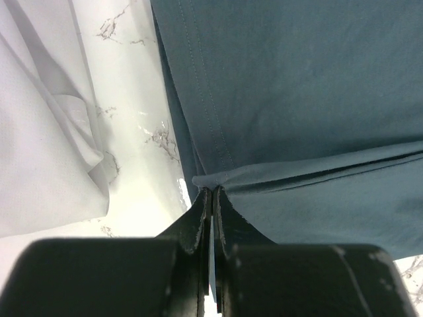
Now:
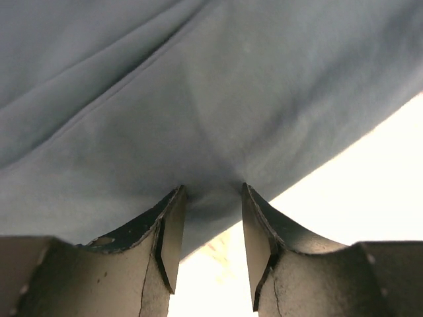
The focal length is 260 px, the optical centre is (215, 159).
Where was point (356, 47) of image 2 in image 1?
out of view
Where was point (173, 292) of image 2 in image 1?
on the gripper
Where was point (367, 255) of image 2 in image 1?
on the gripper
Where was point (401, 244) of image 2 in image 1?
on the gripper
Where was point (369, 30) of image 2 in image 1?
out of view
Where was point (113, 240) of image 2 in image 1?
on the gripper
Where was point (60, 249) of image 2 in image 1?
on the gripper
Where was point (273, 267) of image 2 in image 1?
on the gripper
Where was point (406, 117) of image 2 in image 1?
out of view
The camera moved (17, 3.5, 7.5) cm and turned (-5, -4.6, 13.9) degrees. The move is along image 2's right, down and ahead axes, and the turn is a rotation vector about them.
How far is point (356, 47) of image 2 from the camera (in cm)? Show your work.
Same point in image 1: out of view, so can't triangulate
Depth by eye ≈ 14.5 cm
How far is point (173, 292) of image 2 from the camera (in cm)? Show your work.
Same point in image 1: it moves with the camera, so can't triangulate
Depth by eye ≈ 10.4 cm
